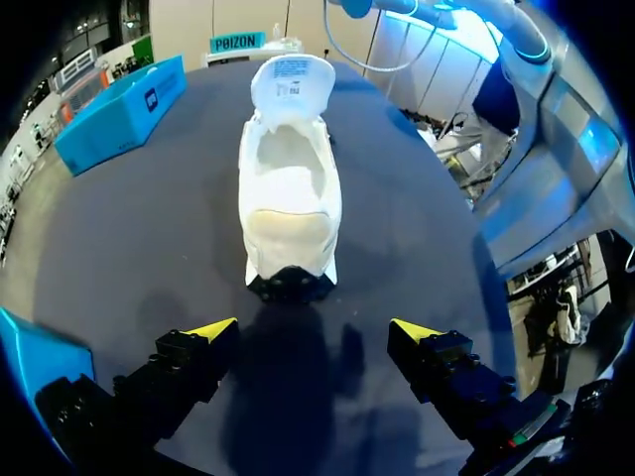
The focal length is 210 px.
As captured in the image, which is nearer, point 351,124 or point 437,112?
point 351,124

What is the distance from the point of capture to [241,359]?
17.3 cm

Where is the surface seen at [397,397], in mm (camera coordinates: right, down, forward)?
(88, 166, 168)

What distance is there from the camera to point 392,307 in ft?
0.710

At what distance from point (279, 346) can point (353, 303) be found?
0.292ft

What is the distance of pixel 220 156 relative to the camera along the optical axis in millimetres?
296

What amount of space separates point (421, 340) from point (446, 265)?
0.226m

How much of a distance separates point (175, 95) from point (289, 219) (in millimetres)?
642

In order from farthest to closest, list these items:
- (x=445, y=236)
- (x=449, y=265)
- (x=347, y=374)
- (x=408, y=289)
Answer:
(x=445, y=236), (x=449, y=265), (x=408, y=289), (x=347, y=374)

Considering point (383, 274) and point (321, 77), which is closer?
point (321, 77)

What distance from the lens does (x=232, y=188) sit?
0.267 m

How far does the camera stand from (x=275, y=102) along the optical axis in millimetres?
175

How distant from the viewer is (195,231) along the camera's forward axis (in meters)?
0.230

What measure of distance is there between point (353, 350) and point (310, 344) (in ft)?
0.148

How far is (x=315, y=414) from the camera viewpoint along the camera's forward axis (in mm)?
155

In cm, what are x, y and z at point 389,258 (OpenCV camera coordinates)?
(9.0, 1.9, 24.5)

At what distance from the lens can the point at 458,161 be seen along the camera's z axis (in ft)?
5.872
